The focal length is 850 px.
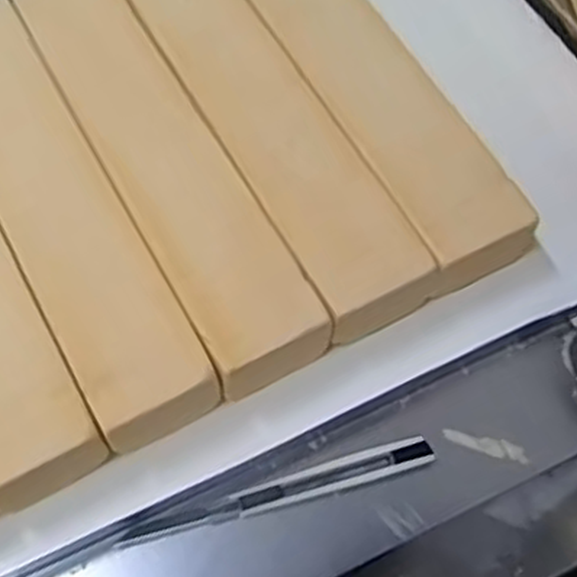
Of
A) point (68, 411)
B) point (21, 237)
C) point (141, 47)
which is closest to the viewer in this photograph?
point (68, 411)

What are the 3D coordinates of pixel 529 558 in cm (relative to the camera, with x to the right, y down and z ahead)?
(17.5, 19.6, 62.5)

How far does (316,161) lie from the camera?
58.3 cm

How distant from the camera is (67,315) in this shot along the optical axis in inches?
20.72

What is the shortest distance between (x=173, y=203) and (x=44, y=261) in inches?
3.64

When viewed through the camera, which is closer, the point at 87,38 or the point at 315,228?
the point at 315,228

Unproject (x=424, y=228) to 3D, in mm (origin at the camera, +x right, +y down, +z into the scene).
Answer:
(88, -39, 561)

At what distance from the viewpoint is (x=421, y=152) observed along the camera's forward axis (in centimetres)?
58.5

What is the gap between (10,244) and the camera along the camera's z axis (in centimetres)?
54.9

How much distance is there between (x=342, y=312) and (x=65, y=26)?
12.09 inches

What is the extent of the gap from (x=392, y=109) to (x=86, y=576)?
36.7 cm

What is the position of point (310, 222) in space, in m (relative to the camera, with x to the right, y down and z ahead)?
(0.015, -0.043, 0.561)

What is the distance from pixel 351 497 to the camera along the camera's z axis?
524 millimetres

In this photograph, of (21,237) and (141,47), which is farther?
(141,47)

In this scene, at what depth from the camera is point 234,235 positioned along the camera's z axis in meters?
0.554

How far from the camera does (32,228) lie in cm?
55.5

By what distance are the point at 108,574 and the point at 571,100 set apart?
0.513m

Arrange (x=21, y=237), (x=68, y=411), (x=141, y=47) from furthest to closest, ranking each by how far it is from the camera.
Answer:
(x=141, y=47) > (x=21, y=237) > (x=68, y=411)

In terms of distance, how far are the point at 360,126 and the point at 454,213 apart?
0.091m

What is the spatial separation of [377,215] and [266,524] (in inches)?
8.26

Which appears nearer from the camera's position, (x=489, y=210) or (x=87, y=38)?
(x=489, y=210)

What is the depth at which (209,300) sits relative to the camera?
1.752 ft

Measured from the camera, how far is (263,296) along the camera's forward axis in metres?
0.534
